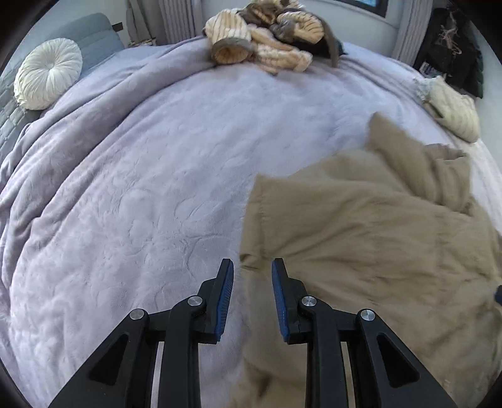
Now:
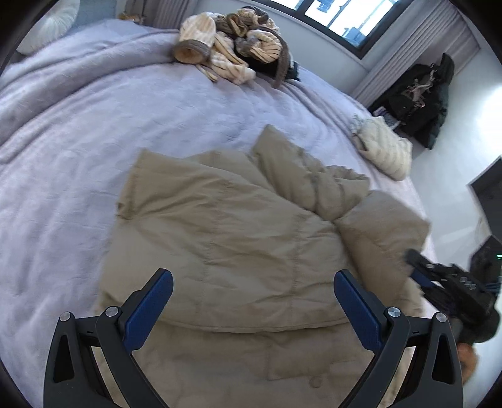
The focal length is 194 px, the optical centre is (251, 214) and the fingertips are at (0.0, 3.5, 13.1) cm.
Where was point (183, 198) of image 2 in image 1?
[333, 231]
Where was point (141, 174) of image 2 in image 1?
[268, 211]
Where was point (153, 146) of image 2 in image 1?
[251, 162]
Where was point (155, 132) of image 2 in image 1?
[244, 144]
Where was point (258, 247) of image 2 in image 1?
[417, 267]
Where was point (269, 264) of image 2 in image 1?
[424, 281]
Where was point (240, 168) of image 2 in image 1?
[377, 174]
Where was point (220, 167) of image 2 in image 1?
[360, 179]
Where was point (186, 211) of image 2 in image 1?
[342, 247]
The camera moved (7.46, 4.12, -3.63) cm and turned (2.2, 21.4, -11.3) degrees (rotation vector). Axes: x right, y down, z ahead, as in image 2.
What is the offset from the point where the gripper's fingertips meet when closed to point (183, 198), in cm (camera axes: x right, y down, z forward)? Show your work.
Match in image 1: (333, 231)
Lens distortion: too large to triangulate
Estimated depth ≈ 18.7 cm
Right of the camera ≈ -6.9 cm
Down from the camera ≈ -1.6 cm
Offset = (right, down, depth) − fingertips = (-6.9, -1.6, 18.7) − (0.0, 3.5, 13.1) = (-6.9, -5.1, 5.6) cm
Is that point where the fingertips would close? no
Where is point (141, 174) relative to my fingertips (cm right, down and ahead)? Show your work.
Match in image 1: (268, 211)
Lens distortion: too large to triangulate
Estimated depth ≈ 17.4 cm
Right of the camera ≈ -11.4 cm
Down from the camera ≈ -4.2 cm
Offset = (right, down, depth) − fingertips = (-11.4, -4.2, 17.4) − (0.0, 3.5, 13.1) = (-11.4, -7.7, 4.3) cm
Is that point where the fingertips would close? no
